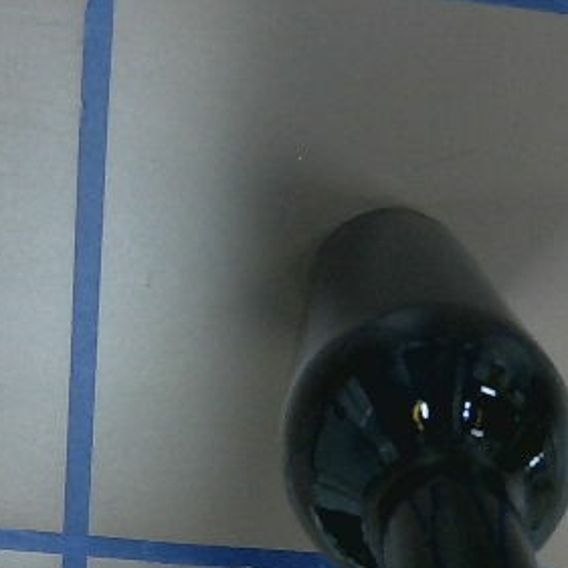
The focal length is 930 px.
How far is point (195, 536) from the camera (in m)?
0.393
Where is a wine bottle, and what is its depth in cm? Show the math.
Location: (429, 427)
Opposite edges: (300, 519), (567, 500)
Size in pixels = sqrt((567 - 300)^2 + (519 - 500)^2) = 268 px
Real size ≈ 6.3 cm
Distance from the camera = focal length * real size / size in pixels = 930 * 6.3 / 268 = 21.9 cm
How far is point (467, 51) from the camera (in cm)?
34.4
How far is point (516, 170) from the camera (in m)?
0.358
